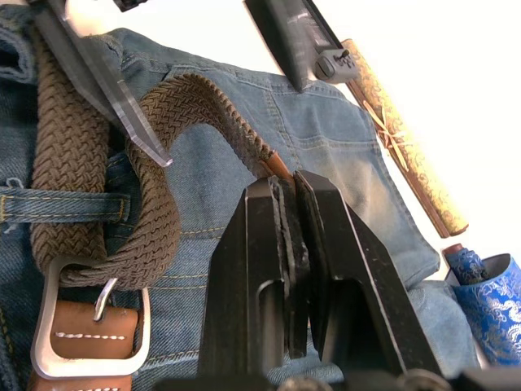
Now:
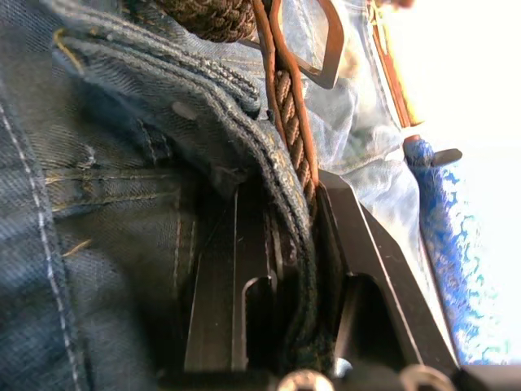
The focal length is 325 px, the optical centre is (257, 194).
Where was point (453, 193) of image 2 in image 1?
[505, 311]
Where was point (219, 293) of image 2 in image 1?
on the gripper
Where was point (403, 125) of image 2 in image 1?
[442, 236]
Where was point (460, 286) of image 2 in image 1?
out of view
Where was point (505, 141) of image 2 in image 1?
out of view
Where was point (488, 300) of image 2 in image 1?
out of view
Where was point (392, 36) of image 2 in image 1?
[412, 153]
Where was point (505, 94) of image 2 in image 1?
out of view
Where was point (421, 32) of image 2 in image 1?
[443, 143]
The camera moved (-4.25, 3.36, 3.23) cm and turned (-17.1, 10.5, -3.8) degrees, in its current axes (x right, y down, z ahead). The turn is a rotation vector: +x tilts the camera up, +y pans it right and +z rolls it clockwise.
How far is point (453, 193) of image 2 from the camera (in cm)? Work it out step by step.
Match in image 1: (505, 311)
Lens distortion: small
With the camera's turn undone = (505, 311) rotated by (17.1, -10.5, 3.8) degrees = (407, 214)
Parallax in x = 407 - 453 = -46 px
Pixels from centre = 407 - 257 = 150 px
Depth = (focal length * move right - pixels from centre * move ahead) / parallax = (325 * (-4.25) - 150 * 3.23) / (-46) = (-1381.25 - 484.5) / (-46) = -1865.75 / (-46) = 40.6 cm
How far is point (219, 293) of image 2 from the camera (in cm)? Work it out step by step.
Match in image 1: it moves with the camera, so can't triangulate
Depth ~ 5.7 cm
